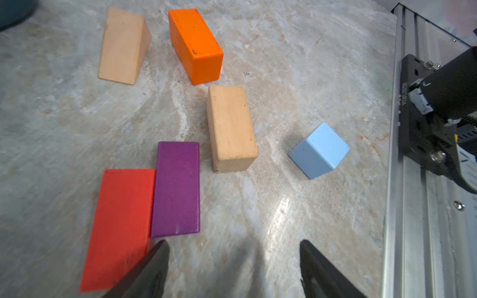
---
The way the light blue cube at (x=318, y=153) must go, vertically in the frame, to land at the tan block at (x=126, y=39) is up.
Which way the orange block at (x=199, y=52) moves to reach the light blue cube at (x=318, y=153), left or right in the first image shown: right.
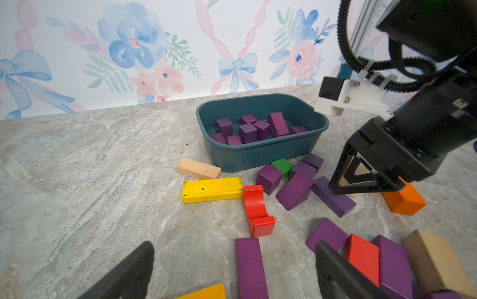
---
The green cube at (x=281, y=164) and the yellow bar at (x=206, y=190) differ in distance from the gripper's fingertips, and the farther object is the green cube.
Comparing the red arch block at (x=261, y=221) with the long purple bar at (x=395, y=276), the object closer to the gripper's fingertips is the red arch block.
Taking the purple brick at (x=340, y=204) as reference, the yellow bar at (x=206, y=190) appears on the left side in the photo.
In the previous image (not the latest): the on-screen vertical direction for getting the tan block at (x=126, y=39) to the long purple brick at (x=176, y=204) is down
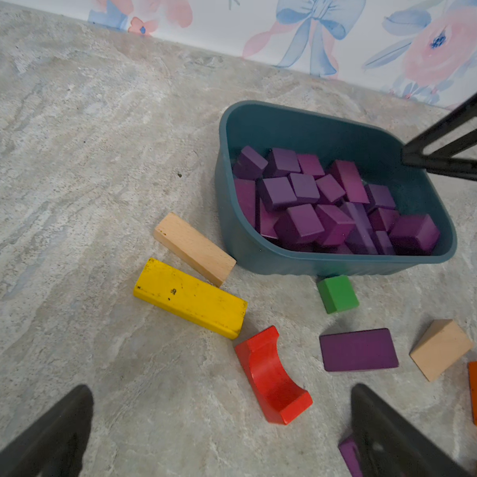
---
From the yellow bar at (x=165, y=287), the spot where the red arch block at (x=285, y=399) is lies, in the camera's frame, 8.9 cm right, 7.2 cm down and 1.9 cm back.
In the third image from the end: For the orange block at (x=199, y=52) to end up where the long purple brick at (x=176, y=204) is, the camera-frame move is 0.7 cm left, 10.9 cm down and 3.4 cm back.
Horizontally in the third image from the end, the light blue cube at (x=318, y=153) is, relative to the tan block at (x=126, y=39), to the right.
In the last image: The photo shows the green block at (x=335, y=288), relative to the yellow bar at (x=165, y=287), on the right.
